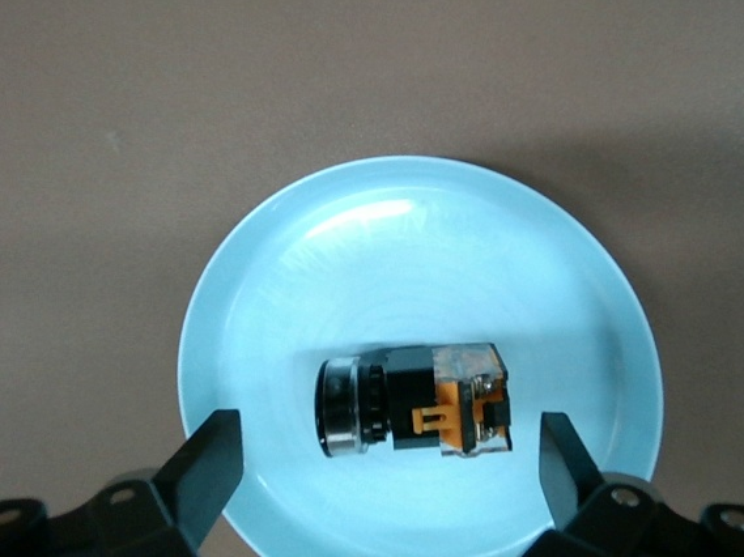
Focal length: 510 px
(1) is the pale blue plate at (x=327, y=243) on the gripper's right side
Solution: No
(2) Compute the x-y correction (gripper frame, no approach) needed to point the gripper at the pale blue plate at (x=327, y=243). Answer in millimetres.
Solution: Go 27 millimetres to the left and 61 millimetres up.
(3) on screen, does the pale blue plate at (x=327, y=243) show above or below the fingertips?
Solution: The pale blue plate at (x=327, y=243) appears above the fingertips in the picture.
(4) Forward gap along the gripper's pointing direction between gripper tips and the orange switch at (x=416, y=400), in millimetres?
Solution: I'd say 7 millimetres.
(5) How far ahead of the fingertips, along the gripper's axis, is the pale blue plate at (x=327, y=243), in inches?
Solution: It's 1.5 inches.
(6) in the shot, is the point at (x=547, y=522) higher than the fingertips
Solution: No.
